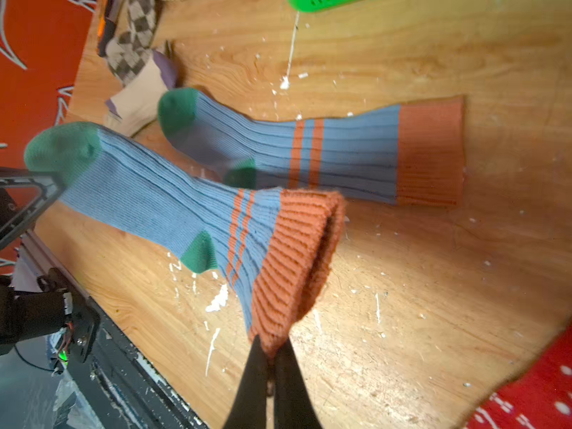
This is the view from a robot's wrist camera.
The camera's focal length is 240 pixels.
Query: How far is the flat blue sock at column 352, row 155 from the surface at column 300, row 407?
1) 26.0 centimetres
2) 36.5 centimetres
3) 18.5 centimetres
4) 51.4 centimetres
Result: 3)
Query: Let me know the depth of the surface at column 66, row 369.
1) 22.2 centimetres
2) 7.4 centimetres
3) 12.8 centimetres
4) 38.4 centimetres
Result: 4)
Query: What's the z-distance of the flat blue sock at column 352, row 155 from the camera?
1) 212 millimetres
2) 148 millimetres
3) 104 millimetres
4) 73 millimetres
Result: 1)
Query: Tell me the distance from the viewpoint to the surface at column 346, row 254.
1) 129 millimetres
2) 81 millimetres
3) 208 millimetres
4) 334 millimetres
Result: 3)
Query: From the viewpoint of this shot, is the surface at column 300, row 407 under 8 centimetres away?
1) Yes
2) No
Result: 1)
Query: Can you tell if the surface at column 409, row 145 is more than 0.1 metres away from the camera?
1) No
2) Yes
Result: 2)
